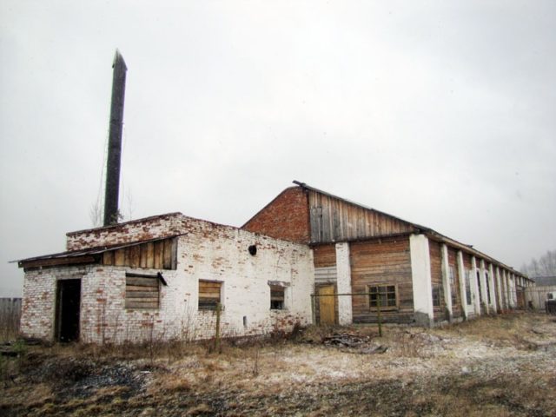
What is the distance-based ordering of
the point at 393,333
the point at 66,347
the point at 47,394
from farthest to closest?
the point at 393,333 > the point at 66,347 > the point at 47,394

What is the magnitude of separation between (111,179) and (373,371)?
1305cm

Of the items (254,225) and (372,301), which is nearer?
(372,301)

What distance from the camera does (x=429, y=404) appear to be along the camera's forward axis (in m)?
6.93

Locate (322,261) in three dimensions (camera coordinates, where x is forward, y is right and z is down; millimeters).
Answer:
(19844, 1950, 2290)

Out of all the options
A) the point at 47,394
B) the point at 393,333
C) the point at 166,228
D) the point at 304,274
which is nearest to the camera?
the point at 47,394

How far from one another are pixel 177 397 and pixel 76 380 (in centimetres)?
272

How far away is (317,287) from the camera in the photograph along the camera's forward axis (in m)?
19.8

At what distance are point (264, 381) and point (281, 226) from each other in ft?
42.4

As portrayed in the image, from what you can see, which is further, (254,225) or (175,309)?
(254,225)

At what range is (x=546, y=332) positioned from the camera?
1752 centimetres

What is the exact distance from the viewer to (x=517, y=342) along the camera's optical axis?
14445mm

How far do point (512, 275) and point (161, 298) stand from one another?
33546 mm

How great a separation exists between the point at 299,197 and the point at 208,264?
25.2 feet

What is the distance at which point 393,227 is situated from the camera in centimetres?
1825

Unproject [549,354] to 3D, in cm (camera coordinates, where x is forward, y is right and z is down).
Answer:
(1196, 713, 382)

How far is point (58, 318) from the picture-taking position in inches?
496

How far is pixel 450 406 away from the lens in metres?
6.70

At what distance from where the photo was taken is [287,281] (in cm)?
1827

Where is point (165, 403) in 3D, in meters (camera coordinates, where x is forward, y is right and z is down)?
(7.70, -1.90, 3.30)

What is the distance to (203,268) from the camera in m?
14.3

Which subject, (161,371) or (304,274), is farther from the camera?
(304,274)

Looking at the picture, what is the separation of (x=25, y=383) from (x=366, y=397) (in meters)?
6.94
